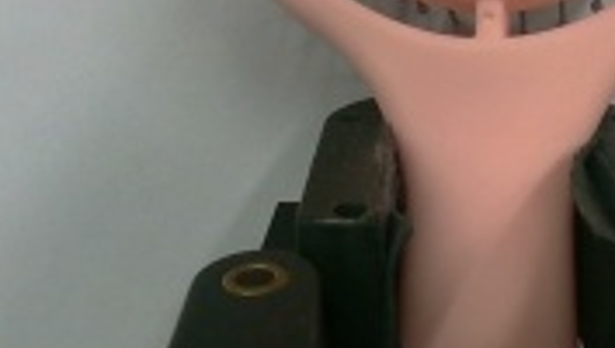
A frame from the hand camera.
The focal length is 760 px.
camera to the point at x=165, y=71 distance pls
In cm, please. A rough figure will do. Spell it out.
twelve centimetres

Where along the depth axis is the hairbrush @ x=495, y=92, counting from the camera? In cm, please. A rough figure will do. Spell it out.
eight centimetres

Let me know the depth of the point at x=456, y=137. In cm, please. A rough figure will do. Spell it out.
nine centimetres

